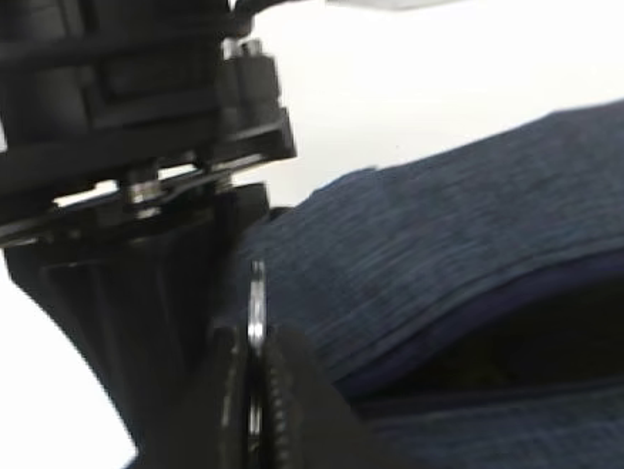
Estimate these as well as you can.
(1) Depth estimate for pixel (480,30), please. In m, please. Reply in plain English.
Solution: About 0.562 metres.
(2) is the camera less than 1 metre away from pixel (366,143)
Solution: yes
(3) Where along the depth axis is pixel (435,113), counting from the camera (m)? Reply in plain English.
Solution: Pixel (435,113) sits about 0.501 metres away.
